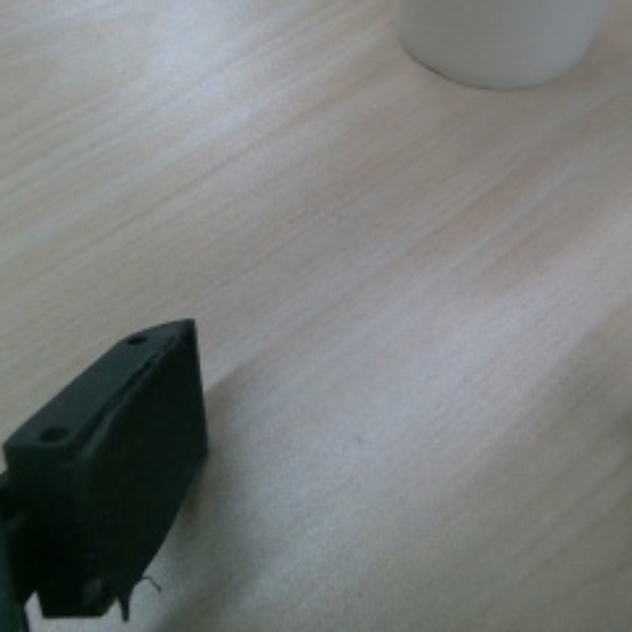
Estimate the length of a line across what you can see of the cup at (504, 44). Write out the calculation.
Actual size ≈ 4.9 cm
Edges: (404, 44), (588, 44)
Size in pixels = 588 - 404 = 184 px
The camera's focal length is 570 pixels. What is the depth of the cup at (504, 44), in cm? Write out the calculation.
Depth = focal length · actual size / size in pixels = 570 · 4.9 / 184 = 15.2 cm
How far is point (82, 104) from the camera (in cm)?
14.8
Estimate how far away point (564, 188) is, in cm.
14.0
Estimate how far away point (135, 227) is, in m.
0.132
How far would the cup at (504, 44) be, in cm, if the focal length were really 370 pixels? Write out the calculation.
Depth = focal length · actual size / size in pixels = 370 · 4.9 / 184 = 9.9 cm
